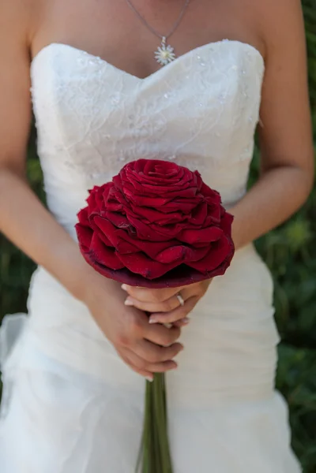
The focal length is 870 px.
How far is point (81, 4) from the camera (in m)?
1.08
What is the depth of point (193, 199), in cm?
84.6
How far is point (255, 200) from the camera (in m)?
1.11
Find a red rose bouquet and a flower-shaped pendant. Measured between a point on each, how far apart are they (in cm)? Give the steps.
Red rose bouquet: at (156, 254), depth ≈ 83.3 cm
Flower-shaped pendant: at (164, 54), depth ≈ 107.5 cm
Difference in the image plane ≈ 24.2 cm
Depth difference = 107.5 − 83.3 = 24.2 cm
Total distance = √(difference in the image plane² + depth difference²) = √(24.2² + 24.2²) = 34.2 cm
